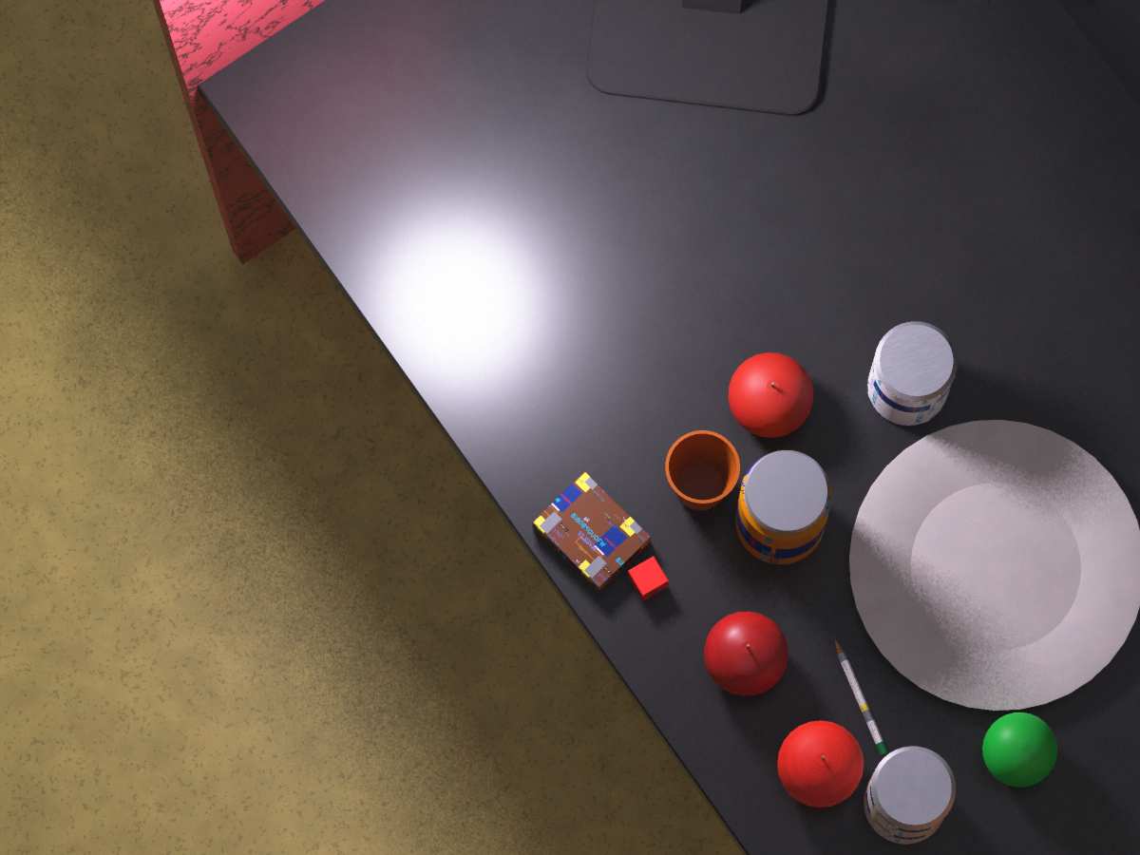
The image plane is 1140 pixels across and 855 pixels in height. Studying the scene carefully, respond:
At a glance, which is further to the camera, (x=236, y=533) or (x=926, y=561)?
(x=236, y=533)

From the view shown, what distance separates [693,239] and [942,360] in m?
0.284

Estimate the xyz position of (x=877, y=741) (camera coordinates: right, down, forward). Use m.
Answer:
(0.278, 0.284, 3.743)

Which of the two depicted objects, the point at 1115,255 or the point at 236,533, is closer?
the point at 1115,255

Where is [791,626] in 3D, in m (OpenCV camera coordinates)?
(0.202, 0.181, 3.773)

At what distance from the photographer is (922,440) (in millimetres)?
3794

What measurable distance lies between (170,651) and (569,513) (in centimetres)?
78.6

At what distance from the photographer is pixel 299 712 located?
4396 millimetres

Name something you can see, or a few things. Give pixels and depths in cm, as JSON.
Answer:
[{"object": "jar", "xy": [783, 506], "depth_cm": 365.6}, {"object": "pencil", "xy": [861, 699], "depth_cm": 375.1}]

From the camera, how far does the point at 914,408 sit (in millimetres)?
3739

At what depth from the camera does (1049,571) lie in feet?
12.400

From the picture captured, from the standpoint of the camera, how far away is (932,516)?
3.791m

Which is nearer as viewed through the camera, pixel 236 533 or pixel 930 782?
pixel 930 782

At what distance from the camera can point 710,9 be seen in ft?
12.757

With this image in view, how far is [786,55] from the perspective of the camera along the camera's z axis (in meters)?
3.881

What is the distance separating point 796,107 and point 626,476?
0.384 meters

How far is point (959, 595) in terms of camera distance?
12.385ft

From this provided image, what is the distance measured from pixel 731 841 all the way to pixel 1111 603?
0.735 meters
